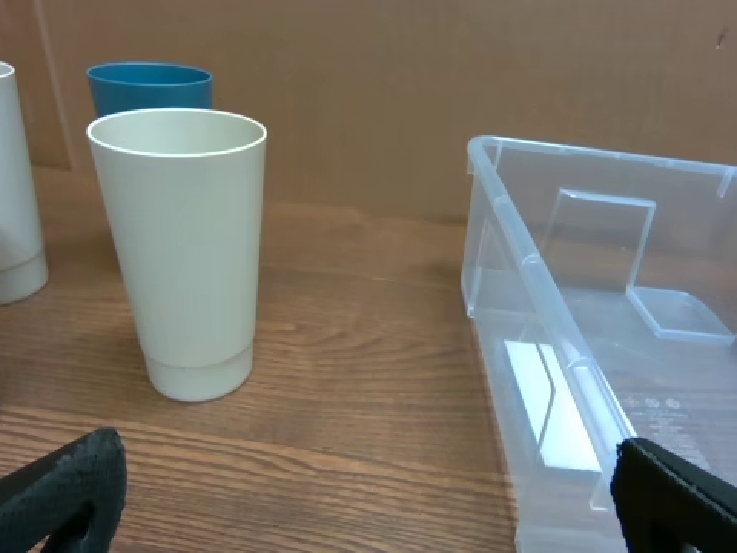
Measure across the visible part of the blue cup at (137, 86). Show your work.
Real size ≈ 8.3 cm
Edges: (92, 90), (211, 82)
Apparent size = √((211 - 92)² + (90 - 82)²) = 119 px
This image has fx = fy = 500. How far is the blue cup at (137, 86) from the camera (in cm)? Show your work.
Depth = focal length × real size / apparent size = 500 × 8.3 / 119 = 34.9 cm
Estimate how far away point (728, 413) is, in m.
0.339
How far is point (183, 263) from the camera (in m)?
0.259
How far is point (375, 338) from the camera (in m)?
0.401
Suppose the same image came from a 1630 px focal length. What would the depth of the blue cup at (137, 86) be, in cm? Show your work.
Depth = focal length × real size / apparent size = 1630 × 8.3 / 119 = 113.7 cm
